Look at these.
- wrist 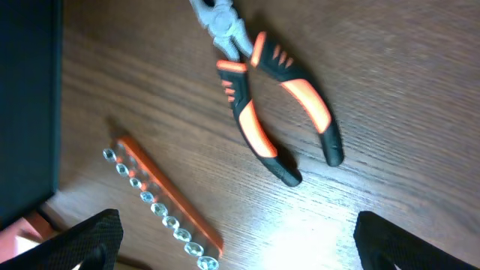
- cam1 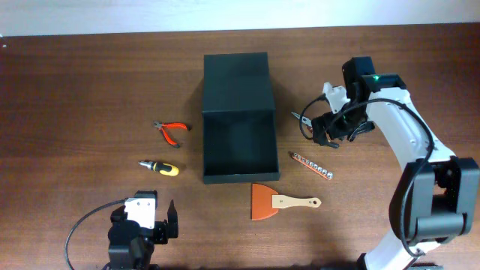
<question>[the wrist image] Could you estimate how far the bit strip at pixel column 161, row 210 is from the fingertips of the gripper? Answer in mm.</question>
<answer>97 mm</answer>
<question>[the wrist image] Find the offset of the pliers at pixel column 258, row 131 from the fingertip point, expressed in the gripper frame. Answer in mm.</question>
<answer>Right 12 mm, up 12 mm, forward 63 mm</answer>
